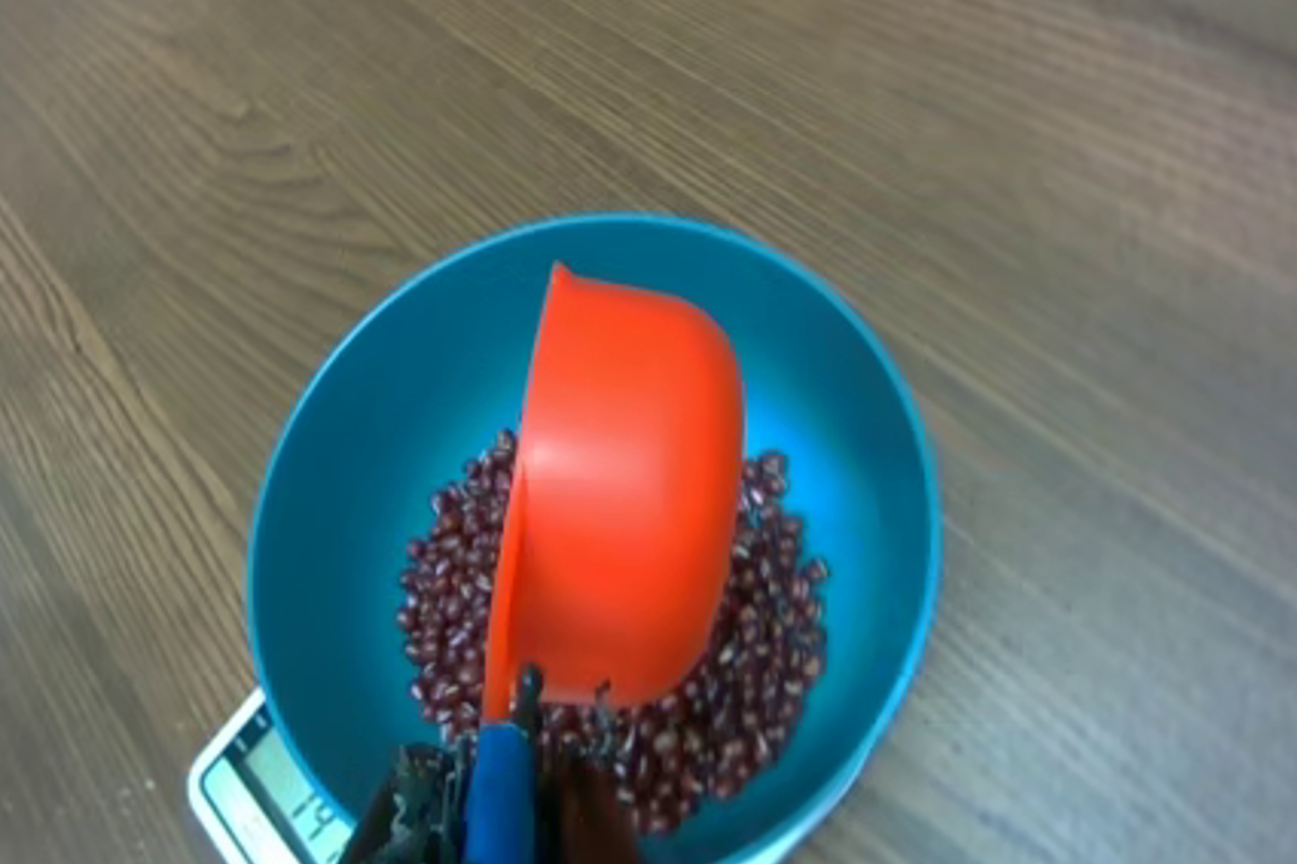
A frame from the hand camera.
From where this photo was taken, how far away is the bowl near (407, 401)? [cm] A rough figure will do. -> 29 centimeters
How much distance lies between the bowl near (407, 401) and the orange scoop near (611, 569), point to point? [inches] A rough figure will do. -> 7 inches
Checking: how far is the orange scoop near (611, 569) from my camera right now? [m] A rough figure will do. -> 0.12 meters
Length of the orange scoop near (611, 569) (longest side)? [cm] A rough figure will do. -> 6 centimeters
